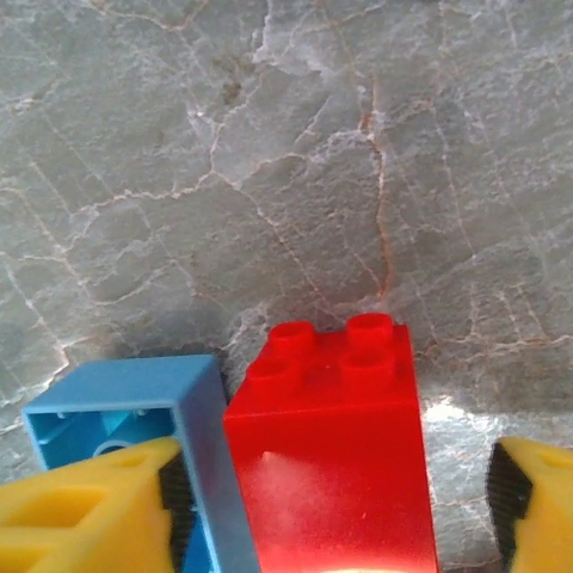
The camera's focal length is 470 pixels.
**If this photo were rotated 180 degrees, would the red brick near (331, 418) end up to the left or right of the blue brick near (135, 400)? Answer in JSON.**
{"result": "left"}

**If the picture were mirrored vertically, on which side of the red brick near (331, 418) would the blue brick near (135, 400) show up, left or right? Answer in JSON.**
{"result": "left"}

